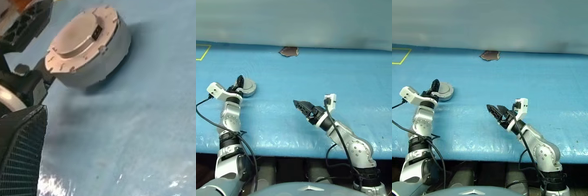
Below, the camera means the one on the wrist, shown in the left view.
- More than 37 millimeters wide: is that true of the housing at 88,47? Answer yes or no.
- Yes
